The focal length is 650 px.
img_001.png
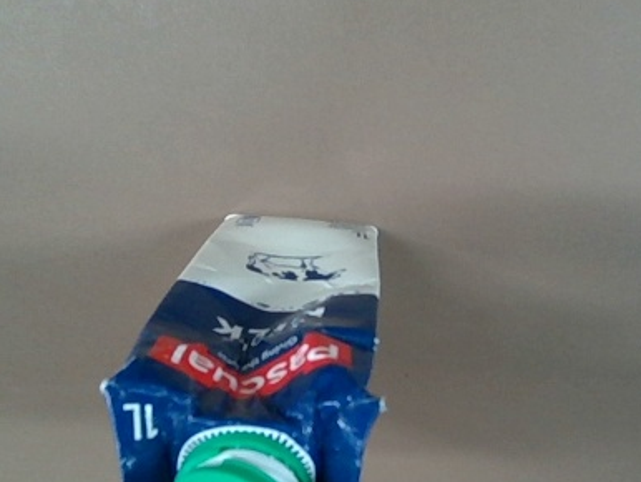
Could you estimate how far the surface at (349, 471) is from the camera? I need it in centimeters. Around 14.2 cm.
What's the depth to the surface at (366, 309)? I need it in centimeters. That's 20.5 cm.
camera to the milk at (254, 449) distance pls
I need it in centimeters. Looks like 13.9 cm.
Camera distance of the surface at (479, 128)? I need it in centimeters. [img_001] It's about 30.2 cm away.
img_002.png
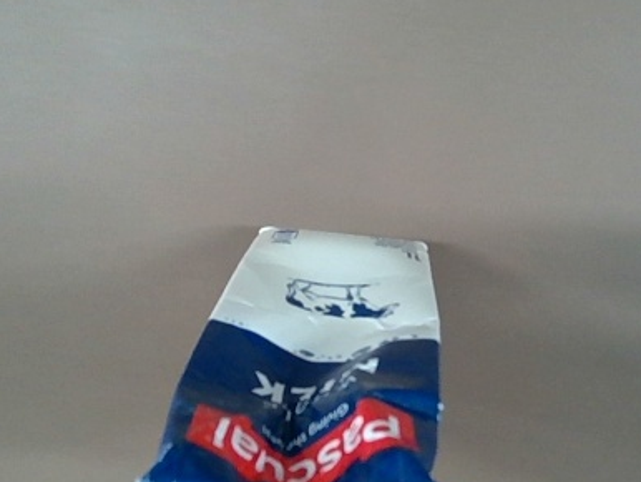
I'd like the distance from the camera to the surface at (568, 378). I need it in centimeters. It's 31.5 cm away.
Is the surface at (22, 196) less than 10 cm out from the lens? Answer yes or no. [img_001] No.
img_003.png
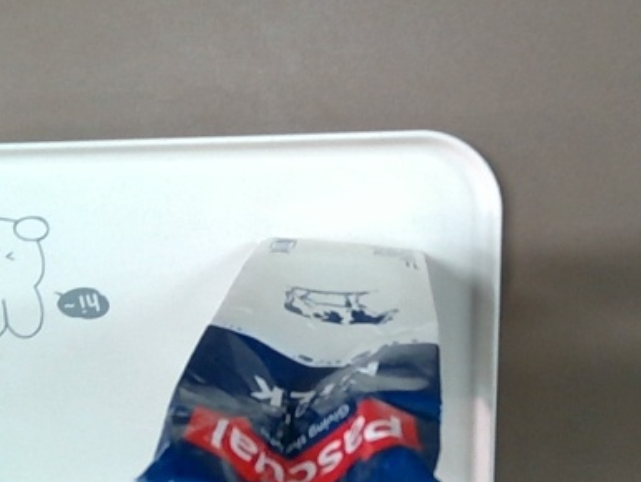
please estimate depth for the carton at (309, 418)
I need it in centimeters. 13.2 cm, roughly.
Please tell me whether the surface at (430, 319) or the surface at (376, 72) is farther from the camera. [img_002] The surface at (376, 72) is the more distant one.
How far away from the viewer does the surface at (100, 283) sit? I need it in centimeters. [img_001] Somewhere near 33.1 cm.
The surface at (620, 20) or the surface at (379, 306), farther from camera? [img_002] The surface at (620, 20) is further away.
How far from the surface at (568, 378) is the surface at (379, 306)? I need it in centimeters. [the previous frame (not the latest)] 16.2 cm or so.
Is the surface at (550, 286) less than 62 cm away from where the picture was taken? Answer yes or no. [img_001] Yes.
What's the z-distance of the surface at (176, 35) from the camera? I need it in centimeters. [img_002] Roughly 30.9 cm from the viewpoint.
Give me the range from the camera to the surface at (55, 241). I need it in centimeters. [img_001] Depth: 32.8 cm.
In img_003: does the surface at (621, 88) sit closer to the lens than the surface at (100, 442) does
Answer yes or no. Yes.
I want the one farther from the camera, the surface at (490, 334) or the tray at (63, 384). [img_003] The tray at (63, 384) is the farther one.
